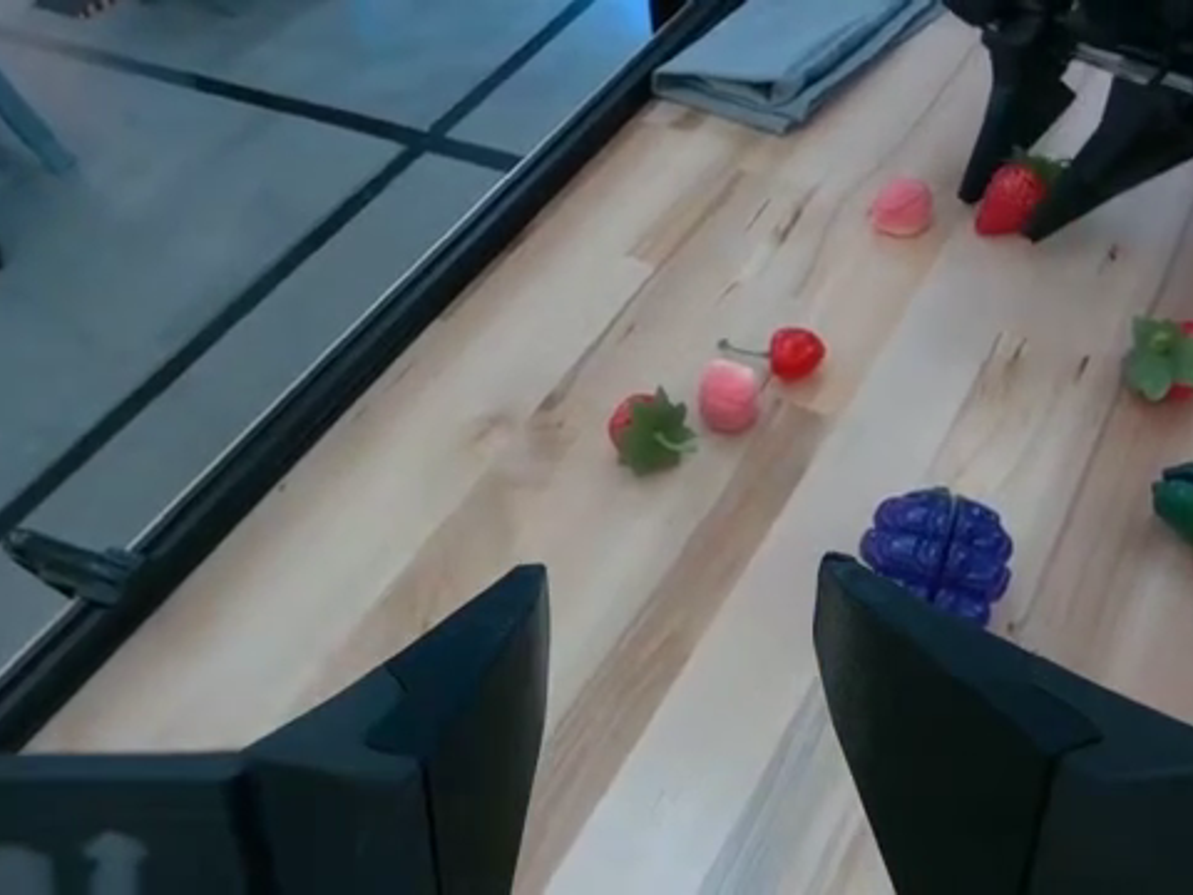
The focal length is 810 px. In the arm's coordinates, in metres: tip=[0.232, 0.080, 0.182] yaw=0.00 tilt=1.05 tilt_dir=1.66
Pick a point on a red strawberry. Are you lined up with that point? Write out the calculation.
Red strawberry: at (1012, 192)
Where the gripper would land if lowered vertically: below the image
Gap right in the image ≈ 0.169 m
Gap up in the image ≈ 0.292 m
Image right, in the arm's axes = (cos(yaw), sin(yaw)) = (cos(0.00), sin(0.00)) = (1.000, 0.000)
Image up, in the arm's axes = (-sin(yaw), cos(yaw)) = (0.000, 1.000)
Move = gap right * image right + gap up * image up = 0.169 * (1.000, 0.000) + 0.292 * (0.000, 1.000) = (0.169, 0.292) m
Target = tip + move = (0.232, 0.080) + (0.169, 0.292) = (0.401, 0.372) m
Distance to move = sqrt(0.169^2 + 0.292^2) = 0.337 m
Lined up (within 0.02 m)? 0.337 >= 0.02, so no
